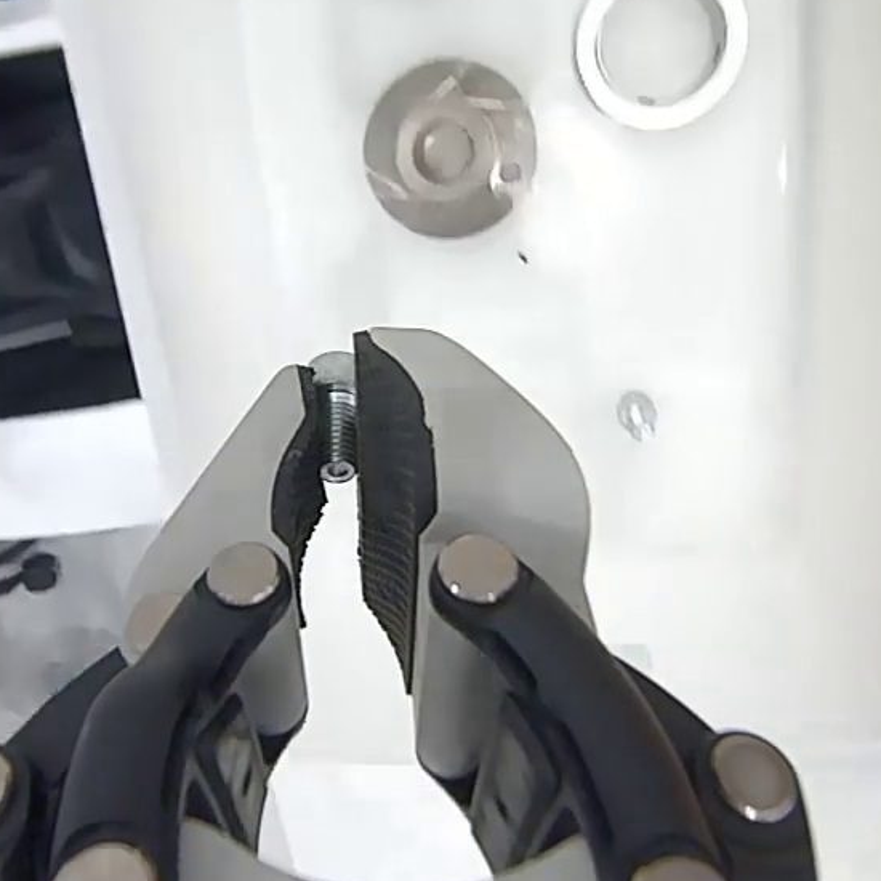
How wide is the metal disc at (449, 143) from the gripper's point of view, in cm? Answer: around 5.5 centimeters
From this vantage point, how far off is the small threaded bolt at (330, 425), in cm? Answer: around 12.5 centimeters
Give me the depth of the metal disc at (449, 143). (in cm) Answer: around 23.6 centimeters
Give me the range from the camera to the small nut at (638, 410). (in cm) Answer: around 26.8 centimeters
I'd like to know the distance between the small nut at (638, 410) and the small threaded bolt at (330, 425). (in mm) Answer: around 172 millimeters
